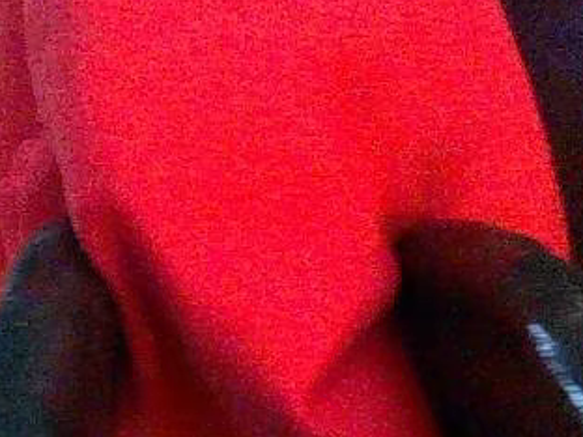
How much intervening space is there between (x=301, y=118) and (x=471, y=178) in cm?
2.4

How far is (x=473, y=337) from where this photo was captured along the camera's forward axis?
74 millimetres

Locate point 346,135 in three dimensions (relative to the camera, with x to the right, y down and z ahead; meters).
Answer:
(0.006, -0.010, 0.091)

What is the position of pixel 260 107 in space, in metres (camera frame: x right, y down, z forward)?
(-0.004, -0.012, 0.086)

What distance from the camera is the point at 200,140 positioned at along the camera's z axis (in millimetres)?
81

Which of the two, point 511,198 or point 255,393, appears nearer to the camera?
point 255,393

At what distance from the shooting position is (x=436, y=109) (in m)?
0.098

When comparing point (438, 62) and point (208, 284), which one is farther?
point (438, 62)

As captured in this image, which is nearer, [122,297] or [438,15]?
[122,297]

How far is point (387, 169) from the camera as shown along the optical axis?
0.093 meters

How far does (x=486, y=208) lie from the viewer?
98mm

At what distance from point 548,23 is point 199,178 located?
0.135 metres

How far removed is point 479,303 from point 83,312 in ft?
0.121

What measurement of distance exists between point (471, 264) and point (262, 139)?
1.02 inches

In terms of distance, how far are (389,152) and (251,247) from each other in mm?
25

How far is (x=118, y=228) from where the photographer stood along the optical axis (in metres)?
0.074

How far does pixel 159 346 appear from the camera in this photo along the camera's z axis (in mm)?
76

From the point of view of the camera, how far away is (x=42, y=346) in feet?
0.201

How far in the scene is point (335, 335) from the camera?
7.7cm

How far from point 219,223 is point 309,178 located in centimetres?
1.3

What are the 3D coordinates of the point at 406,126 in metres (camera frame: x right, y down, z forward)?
(0.014, -0.011, 0.096)
